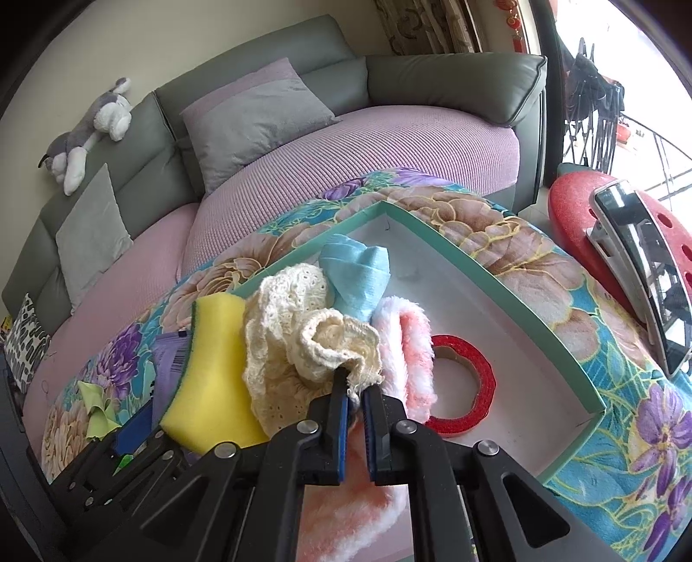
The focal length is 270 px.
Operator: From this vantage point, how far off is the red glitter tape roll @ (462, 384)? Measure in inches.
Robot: 5.4
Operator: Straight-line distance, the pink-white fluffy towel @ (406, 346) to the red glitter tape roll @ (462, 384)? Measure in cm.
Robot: 4.5
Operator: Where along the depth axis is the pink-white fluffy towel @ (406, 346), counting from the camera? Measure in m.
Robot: 0.126
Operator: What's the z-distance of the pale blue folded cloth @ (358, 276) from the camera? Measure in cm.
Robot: 13.2
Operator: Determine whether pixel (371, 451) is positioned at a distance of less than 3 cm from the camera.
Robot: No.
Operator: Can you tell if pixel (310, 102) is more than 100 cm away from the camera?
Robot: No.
